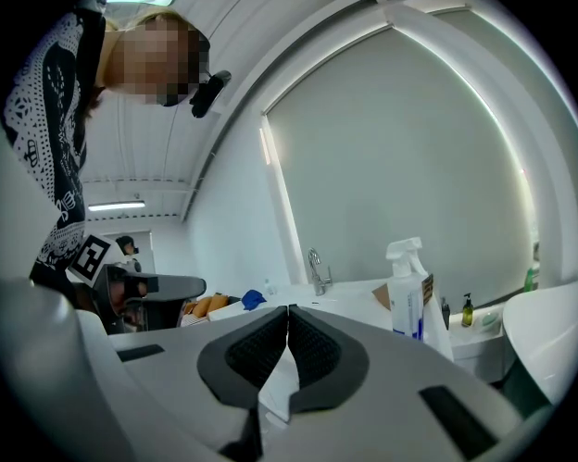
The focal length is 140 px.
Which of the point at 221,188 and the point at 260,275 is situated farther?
the point at 221,188

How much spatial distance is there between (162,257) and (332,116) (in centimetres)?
463.7

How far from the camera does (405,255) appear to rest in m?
0.18

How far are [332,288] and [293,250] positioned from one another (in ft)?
1.43

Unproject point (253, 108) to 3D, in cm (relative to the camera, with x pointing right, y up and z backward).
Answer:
(-38.8, 135.0, -122.8)

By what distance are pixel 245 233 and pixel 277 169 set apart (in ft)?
2.20

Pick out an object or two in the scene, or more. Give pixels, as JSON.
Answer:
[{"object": "ceiling strip lamp", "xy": [116, 206]}]

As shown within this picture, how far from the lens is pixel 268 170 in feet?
3.59

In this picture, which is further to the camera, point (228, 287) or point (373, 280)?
point (228, 287)

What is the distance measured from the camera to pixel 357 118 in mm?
727

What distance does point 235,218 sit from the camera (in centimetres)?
142.8

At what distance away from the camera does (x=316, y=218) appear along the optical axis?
98.2 centimetres

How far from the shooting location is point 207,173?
210.1cm

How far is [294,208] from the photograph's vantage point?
1.12 meters

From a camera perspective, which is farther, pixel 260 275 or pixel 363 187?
pixel 260 275

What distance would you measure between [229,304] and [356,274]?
1.52 meters

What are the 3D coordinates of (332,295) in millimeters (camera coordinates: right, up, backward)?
(221, -323, -636)

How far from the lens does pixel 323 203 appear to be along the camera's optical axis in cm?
94.0
